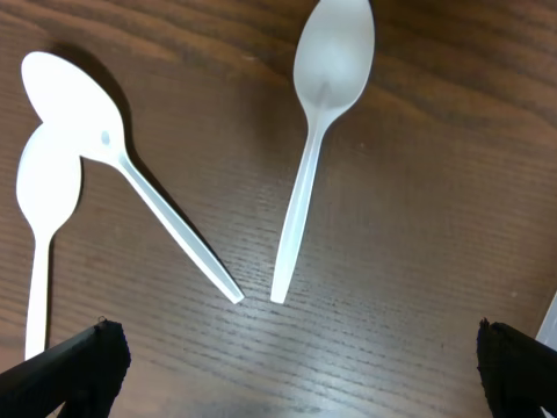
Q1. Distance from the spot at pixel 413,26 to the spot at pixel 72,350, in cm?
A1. ~19.7 cm

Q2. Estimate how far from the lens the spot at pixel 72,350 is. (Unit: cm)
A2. ~7.7 cm

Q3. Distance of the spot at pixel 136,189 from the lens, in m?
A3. ~0.216 m

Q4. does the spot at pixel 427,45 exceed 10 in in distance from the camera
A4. No

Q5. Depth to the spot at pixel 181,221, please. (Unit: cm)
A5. ~21.8 cm

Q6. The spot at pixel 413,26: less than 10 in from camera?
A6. Yes

